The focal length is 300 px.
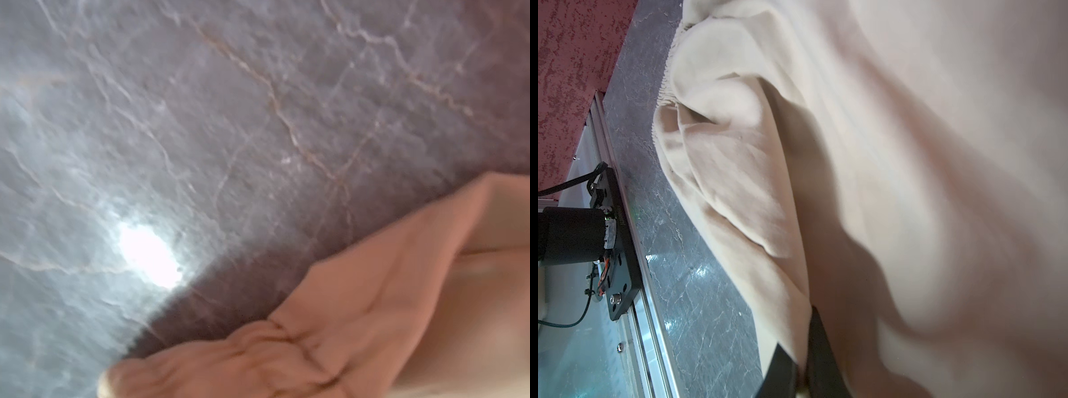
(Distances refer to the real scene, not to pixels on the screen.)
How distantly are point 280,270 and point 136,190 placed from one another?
4.5 cm

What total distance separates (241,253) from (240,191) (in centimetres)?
1.7

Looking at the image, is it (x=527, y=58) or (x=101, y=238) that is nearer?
(x=527, y=58)

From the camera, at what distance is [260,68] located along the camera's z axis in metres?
0.076

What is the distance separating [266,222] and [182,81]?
0.130ft

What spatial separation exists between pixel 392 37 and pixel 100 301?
106mm

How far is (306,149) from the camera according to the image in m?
0.079

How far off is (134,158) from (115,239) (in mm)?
24

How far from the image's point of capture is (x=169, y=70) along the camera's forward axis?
0.079 metres

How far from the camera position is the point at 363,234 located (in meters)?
0.082

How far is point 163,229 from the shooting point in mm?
88

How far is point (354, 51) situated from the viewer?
0.073 m

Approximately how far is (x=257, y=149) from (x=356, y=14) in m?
0.037

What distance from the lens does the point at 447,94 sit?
0.240 feet

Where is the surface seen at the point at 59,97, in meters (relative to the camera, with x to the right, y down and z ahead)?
(-0.053, -0.024, 0.083)

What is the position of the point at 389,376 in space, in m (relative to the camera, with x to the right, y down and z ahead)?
(0.029, 0.039, 0.067)

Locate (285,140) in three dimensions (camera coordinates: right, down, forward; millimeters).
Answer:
(6, -14, 79)

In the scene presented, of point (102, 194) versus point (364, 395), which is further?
point (102, 194)

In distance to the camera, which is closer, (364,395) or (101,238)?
(364,395)

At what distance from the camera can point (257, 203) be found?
8.3 cm

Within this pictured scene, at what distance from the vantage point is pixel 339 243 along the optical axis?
3.28 inches
